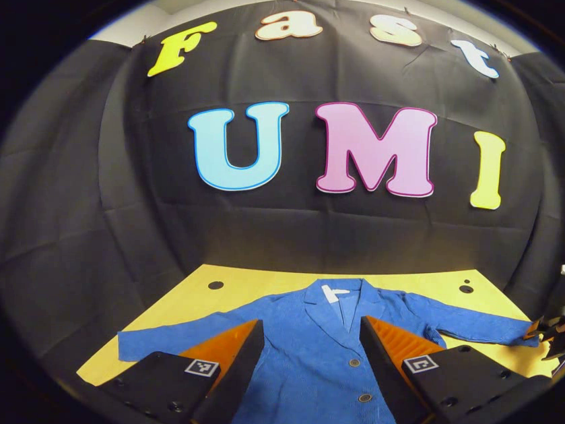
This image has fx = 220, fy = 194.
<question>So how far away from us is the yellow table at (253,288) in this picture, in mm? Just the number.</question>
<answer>659</answer>
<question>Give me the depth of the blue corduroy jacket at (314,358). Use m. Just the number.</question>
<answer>0.322</answer>
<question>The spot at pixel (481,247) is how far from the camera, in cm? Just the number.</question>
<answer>52.7</answer>
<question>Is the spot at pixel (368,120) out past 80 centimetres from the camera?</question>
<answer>No.</answer>
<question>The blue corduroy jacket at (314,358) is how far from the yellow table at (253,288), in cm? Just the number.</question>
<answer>37.2</answer>
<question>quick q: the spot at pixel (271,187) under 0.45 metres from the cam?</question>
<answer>No.</answer>
